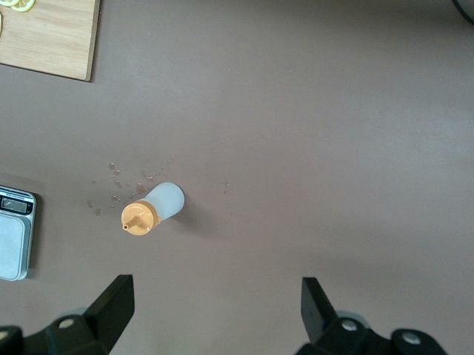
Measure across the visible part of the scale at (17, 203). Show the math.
True span ~ 19.5 cm
Edge pixels: (18, 190), (18, 279)
Span in pixels = 279 - 190 = 89 px
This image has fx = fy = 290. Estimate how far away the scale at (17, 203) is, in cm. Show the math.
Distance from the camera = focal length * true span / span in pixels = 290 * 19.5 / 89 = 63.5 cm
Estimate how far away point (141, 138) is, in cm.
59.3
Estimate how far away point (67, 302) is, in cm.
66.0
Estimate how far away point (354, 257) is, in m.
0.60
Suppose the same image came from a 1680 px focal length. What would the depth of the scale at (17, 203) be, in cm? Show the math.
Distance from the camera = focal length * true span / span in pixels = 1680 * 19.5 / 89 = 368.1 cm
